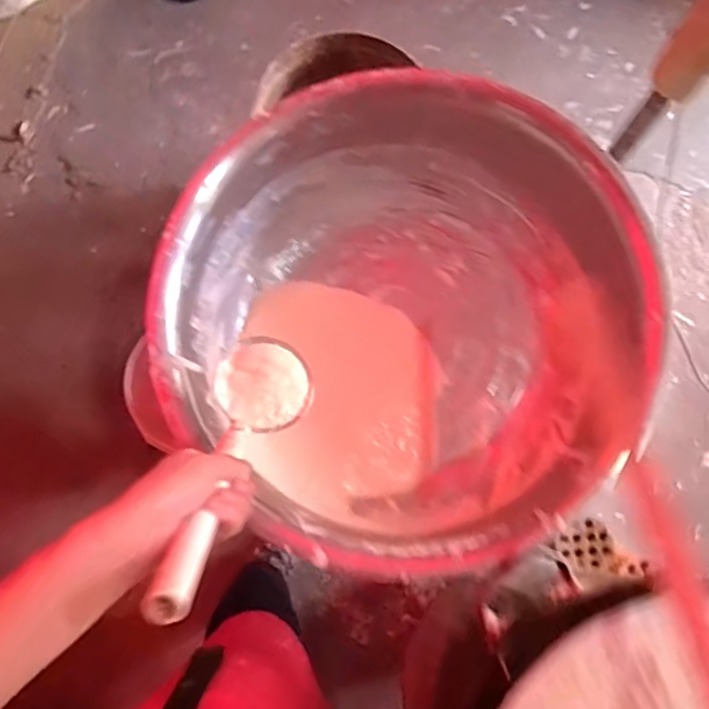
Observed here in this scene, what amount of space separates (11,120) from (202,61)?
0.461m

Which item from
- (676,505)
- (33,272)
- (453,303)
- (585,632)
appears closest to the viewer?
(585,632)

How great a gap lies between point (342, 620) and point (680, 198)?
3.932ft

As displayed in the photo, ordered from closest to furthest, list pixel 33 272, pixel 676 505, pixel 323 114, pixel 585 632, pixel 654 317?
pixel 585 632 → pixel 654 317 → pixel 323 114 → pixel 676 505 → pixel 33 272

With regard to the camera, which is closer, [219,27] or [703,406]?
[703,406]

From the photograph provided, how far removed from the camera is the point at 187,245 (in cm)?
66.7

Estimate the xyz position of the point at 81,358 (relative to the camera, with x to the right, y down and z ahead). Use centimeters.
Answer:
(-57.4, 0.8, 128.2)

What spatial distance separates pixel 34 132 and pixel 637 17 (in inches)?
59.44

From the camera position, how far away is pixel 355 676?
3.834 feet

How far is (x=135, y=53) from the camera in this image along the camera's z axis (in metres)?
1.452

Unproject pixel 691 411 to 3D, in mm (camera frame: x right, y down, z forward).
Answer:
(698, 117, 1265)

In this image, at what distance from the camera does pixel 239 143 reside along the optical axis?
67.4cm

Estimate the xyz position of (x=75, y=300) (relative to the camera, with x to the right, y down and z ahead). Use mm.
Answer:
(-607, -117, 1325)

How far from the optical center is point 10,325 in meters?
1.319

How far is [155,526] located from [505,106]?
0.544 metres

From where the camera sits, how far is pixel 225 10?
1.491 meters

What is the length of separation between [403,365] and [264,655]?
0.363m

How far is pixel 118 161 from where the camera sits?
54.87 inches

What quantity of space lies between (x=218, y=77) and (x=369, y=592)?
3.968 feet

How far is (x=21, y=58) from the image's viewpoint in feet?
4.806

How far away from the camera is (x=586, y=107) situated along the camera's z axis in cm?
145.1

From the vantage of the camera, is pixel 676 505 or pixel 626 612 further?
pixel 676 505

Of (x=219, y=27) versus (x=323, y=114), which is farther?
(x=219, y=27)
